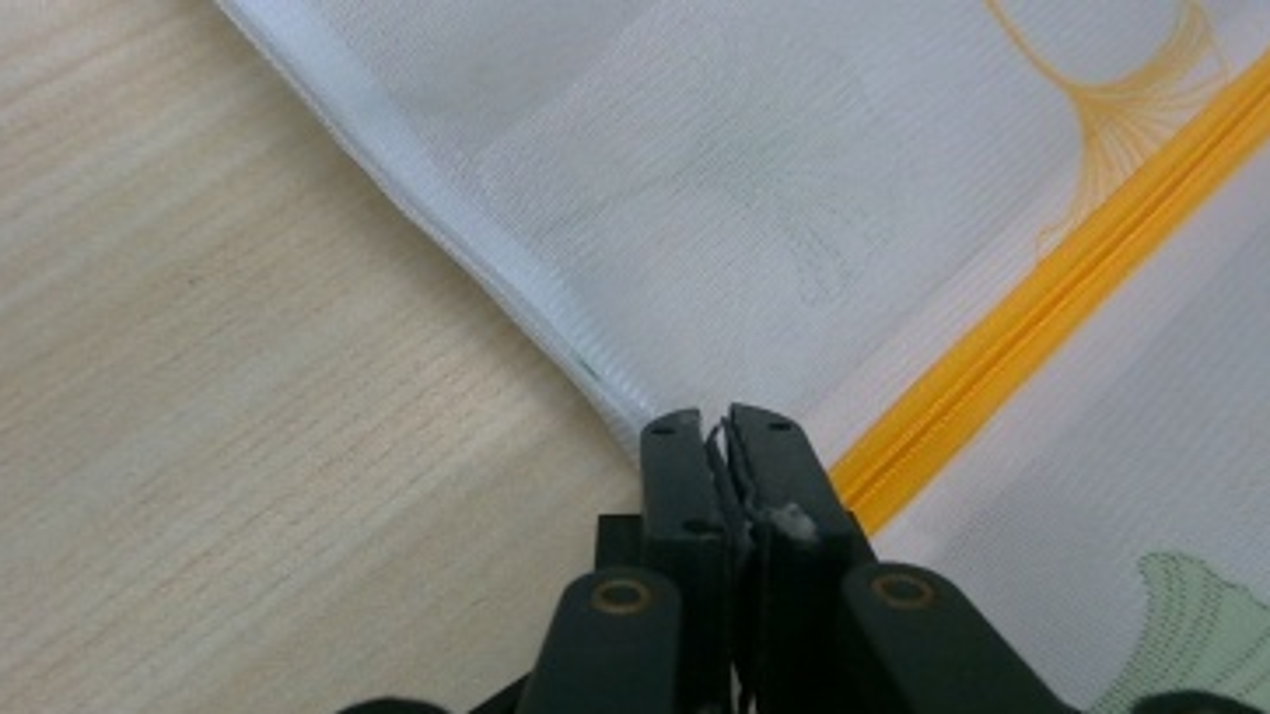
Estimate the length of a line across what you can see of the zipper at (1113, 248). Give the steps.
True size ~ 1.3 cm
Edges: (1086, 221), (1133, 268)
Size in the image = sqrt((1133 - 1086)**2 + (268 - 221)**2) = 66 px
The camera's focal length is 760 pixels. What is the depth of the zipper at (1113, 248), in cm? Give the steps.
Depth = focal length * true size / size in the image = 760 * 1.3 / 66 = 15.0 cm
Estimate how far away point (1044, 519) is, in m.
0.125
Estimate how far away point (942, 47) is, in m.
0.139
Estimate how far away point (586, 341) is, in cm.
11.8
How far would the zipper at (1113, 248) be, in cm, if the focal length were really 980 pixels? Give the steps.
Depth = focal length * true size / size in the image = 980 * 1.3 / 66 = 19.3 cm
